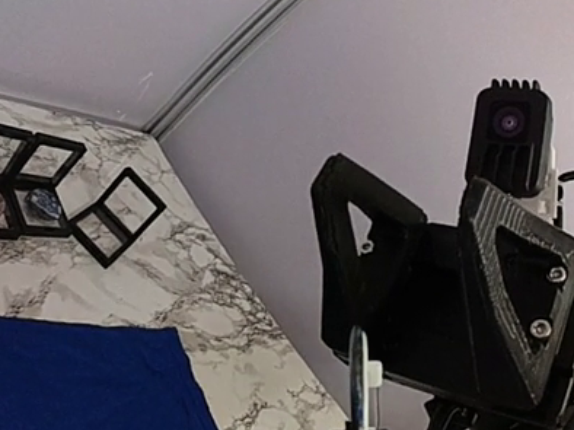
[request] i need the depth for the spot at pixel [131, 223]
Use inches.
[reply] Around 25.1 inches.
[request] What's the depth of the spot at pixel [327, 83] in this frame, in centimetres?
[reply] 78.2 centimetres from the camera.
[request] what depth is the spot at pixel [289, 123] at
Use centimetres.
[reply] Somewhere near 80.7 centimetres.
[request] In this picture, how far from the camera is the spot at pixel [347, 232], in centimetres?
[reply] Around 15.8 centimetres.
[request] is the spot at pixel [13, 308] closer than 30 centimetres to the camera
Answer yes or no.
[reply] No.
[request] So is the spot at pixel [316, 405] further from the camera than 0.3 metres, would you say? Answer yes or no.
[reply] Yes.
